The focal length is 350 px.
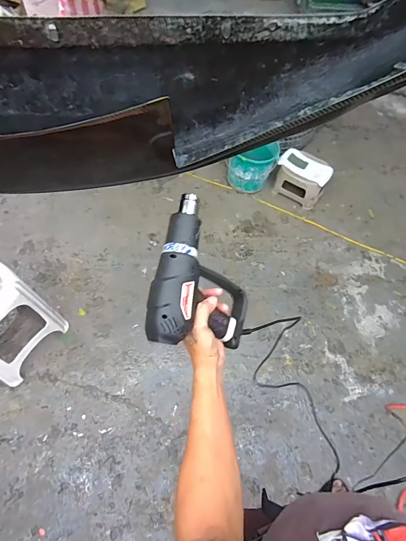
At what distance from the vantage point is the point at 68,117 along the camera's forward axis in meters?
0.551

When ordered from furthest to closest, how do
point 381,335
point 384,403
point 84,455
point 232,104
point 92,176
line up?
point 381,335, point 384,403, point 84,455, point 92,176, point 232,104

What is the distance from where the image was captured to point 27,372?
1.490m

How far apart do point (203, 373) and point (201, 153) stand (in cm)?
35.3

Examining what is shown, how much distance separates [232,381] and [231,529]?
1.132 m

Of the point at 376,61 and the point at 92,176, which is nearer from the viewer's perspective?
the point at 376,61

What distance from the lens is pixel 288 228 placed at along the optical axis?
2.006 m

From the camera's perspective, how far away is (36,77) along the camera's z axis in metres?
0.491

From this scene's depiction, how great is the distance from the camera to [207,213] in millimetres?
2047

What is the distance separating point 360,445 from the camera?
4.707 feet

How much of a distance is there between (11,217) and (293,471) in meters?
1.876

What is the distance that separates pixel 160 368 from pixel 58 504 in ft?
2.073

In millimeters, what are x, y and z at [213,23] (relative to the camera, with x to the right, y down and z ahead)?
(12, -288, 423)

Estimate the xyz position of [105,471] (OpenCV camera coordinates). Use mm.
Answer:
(-389, 801, 1335)

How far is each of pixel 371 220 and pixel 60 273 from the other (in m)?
1.778

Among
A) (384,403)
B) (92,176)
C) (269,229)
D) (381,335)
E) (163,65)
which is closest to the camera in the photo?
(163,65)

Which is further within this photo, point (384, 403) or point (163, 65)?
point (384, 403)

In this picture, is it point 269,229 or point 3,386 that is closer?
point 3,386

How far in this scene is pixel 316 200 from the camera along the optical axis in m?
2.040

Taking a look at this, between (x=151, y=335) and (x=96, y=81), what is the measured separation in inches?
14.75

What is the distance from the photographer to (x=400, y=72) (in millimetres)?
501

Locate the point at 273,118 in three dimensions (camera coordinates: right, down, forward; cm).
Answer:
(11.6, -24.8, 58.5)

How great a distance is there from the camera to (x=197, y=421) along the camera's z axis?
0.493 metres
